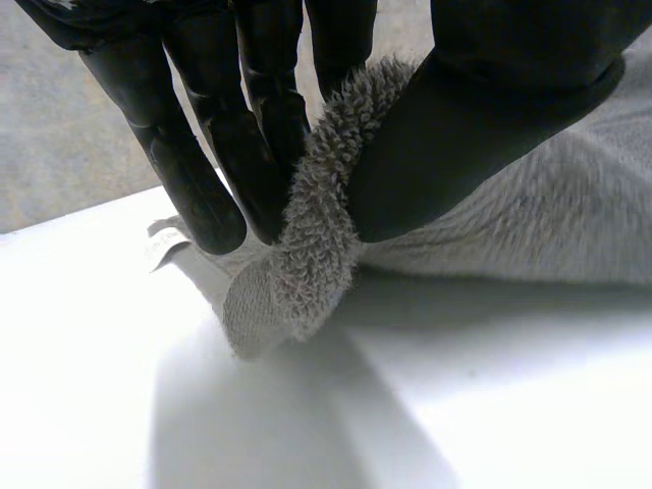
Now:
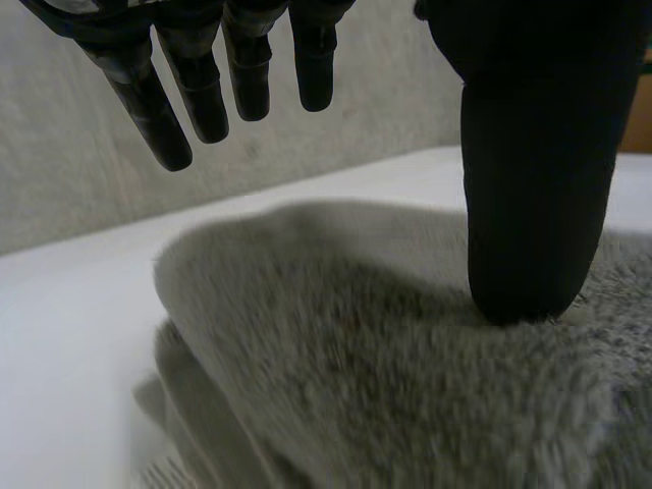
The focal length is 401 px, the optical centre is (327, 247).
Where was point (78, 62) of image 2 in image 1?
out of view
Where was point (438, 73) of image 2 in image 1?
out of view
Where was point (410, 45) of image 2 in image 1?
out of view
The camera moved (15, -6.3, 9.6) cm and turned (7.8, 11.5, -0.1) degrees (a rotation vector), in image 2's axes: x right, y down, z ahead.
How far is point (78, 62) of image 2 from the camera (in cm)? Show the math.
Same point in image 1: out of view, so can't triangulate
Depth by eye ≈ 52.5 cm
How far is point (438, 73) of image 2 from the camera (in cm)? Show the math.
Same point in image 1: out of view, so can't triangulate
Depth by eye ≈ 85.0 cm
